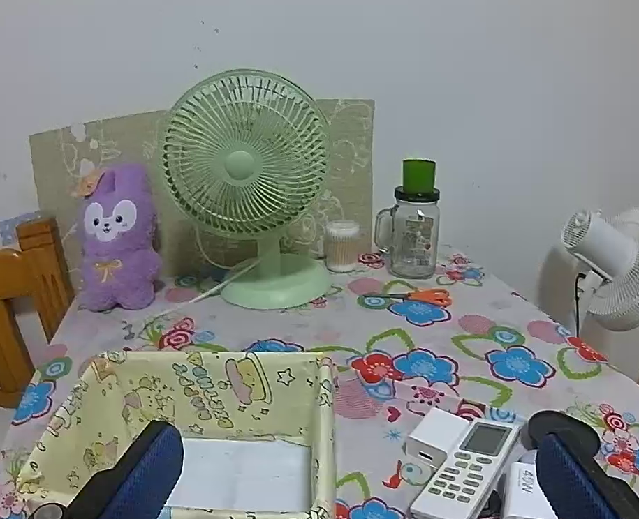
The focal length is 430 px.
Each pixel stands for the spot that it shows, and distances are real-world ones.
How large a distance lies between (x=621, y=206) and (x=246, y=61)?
37.96 inches

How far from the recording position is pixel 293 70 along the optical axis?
659 millimetres

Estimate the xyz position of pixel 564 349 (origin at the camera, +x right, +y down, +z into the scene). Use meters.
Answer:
(0.307, 0.109, 0.467)

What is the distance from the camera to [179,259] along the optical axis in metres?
0.719

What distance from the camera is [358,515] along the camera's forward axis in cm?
27.9

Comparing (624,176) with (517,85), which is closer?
(517,85)

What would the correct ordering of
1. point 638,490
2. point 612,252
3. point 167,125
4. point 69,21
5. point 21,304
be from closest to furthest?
point 638,490 → point 167,125 → point 69,21 → point 21,304 → point 612,252

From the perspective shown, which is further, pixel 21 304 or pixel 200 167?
pixel 21 304

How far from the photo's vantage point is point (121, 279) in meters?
0.591

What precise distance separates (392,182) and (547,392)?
481 millimetres

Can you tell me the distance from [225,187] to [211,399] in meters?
0.259

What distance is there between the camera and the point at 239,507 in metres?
0.280

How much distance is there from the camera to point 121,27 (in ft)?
1.851

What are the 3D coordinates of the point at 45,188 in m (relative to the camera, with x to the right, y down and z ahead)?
(-0.465, -0.130, 0.616)

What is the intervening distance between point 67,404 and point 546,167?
0.937 meters

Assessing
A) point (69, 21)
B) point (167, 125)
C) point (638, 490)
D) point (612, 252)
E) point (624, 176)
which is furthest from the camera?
point (624, 176)

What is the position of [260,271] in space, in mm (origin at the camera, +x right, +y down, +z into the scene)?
(-90, 18, 650)

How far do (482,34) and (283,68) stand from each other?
38.5cm

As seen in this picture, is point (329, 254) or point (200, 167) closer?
point (200, 167)

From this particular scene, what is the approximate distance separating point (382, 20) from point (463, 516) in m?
0.722

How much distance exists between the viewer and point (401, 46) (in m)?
0.681

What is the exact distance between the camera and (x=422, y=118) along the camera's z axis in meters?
0.738

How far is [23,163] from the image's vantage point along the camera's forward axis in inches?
23.29
